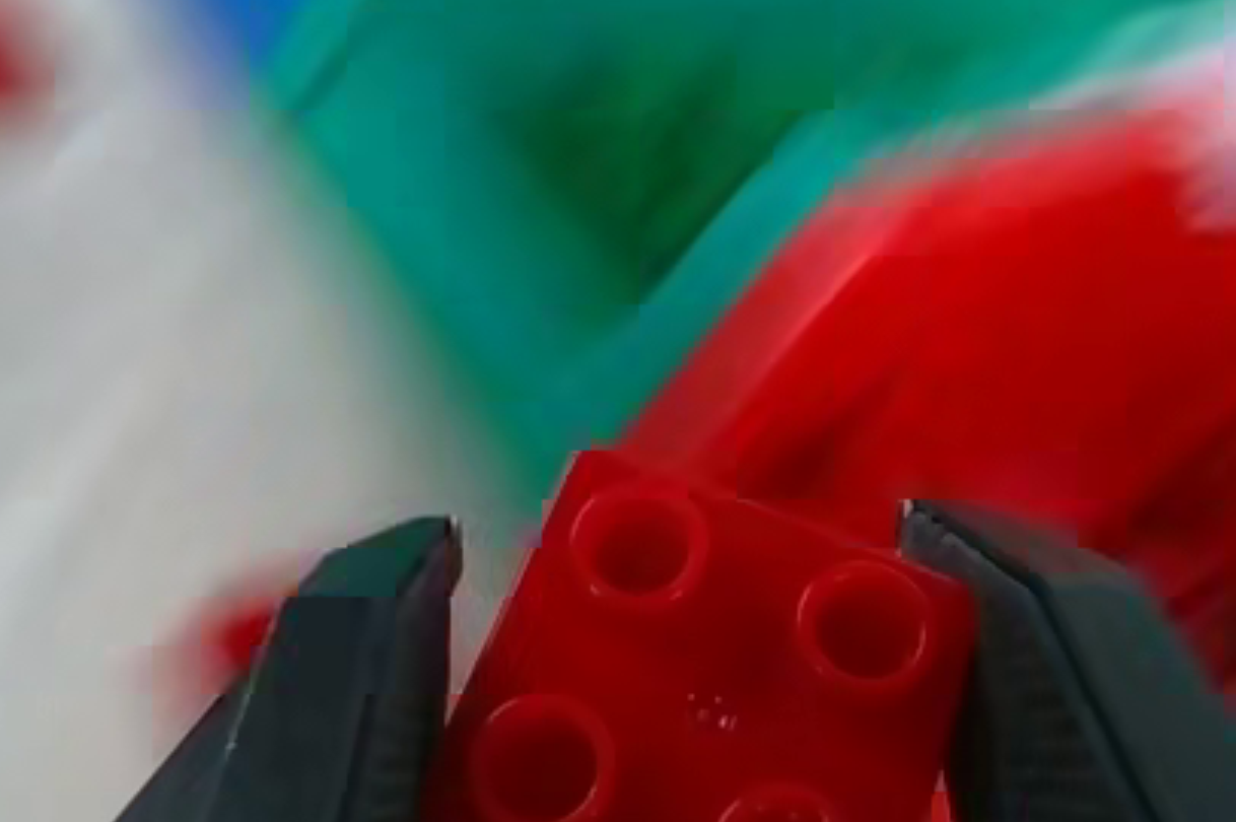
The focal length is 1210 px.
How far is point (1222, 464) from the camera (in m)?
0.180
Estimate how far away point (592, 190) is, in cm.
23.2
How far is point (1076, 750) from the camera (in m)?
0.066
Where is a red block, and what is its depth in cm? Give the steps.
Position in the image: (698, 735)
Endpoints: (474, 667), (931, 806)
Apparent size = √((931 - 474)² + (806 - 667)²) = 478 px
True size ≈ 3.2 cm
Distance from the camera = focal length · true size / apparent size = 1210 · 3.2 / 478 = 8.1 cm
